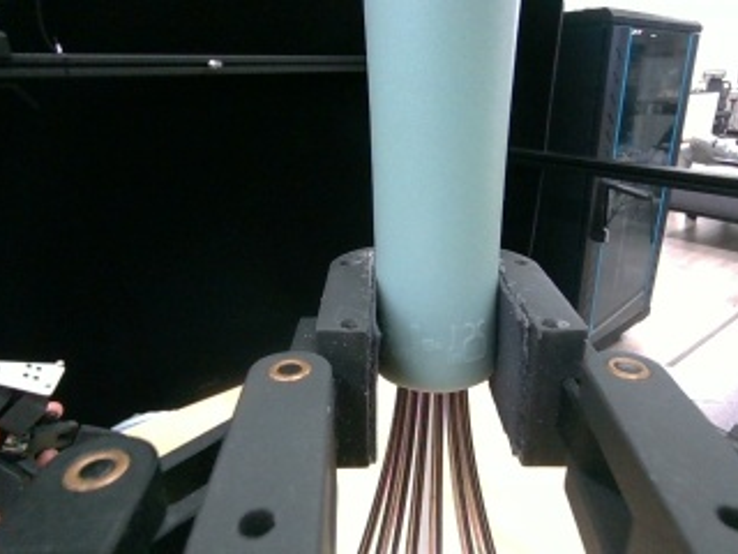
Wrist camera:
estimated depth of the spot at pixel (134, 86) - 3 ft
the spot at pixel (616, 201) camera distance - 5 ft
nearer item, the spot at pixel (683, 310) vs the spot at pixel (672, 102) - The spot at pixel (672, 102)
the spot at pixel (63, 354) depth - 4 ft
depth to the spot at pixel (561, 102) - 4 ft
Euclidean the spot at pixel (443, 105)–the spot at pixel (63, 354) - 4 ft
dist the spot at pixel (616, 201) to the spot at pixel (134, 86) - 4 ft
